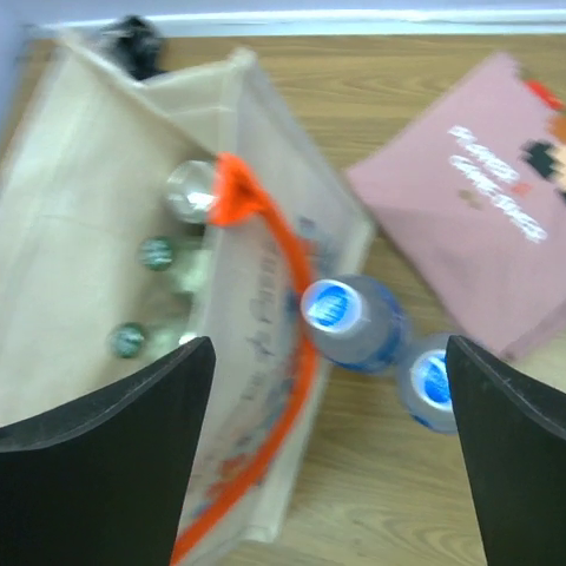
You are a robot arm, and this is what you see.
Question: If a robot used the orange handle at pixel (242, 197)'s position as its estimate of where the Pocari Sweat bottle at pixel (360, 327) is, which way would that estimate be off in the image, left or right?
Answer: left

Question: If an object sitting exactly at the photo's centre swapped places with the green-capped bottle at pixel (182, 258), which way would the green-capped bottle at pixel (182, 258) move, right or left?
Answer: right

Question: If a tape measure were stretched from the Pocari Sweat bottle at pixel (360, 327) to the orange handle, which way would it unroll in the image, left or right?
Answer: left

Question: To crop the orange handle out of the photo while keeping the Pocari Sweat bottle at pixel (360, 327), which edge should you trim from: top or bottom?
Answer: top

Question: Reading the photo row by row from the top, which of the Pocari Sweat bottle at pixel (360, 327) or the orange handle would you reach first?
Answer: the orange handle

